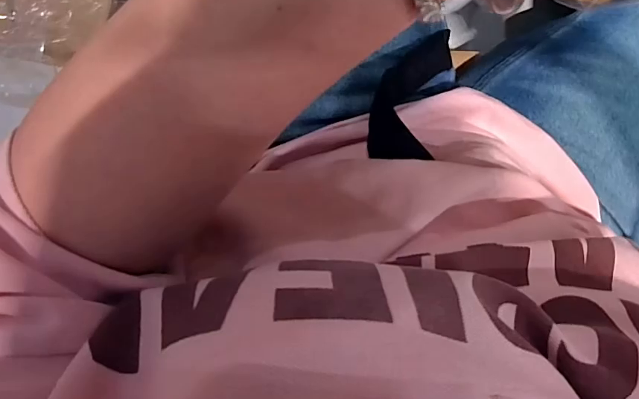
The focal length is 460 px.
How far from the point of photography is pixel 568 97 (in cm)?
31.7

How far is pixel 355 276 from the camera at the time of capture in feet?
0.431

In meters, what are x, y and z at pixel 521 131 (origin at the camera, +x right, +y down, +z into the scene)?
(0.140, -0.048, 0.297)

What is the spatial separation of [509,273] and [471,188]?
1.96 inches

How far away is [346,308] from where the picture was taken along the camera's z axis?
0.378 feet

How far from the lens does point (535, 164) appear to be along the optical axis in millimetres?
298

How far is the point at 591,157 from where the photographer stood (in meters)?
0.309

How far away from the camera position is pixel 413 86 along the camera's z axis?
0.292 metres

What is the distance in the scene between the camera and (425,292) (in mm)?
125

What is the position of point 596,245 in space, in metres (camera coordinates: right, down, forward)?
(0.120, 0.021, 0.175)

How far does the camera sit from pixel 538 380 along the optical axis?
0.357ft

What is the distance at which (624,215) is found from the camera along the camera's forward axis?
30.8cm

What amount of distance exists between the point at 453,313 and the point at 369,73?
194mm

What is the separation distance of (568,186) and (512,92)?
9.4 cm

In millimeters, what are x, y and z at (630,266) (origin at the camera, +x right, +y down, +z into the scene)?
(135, 31, 168)
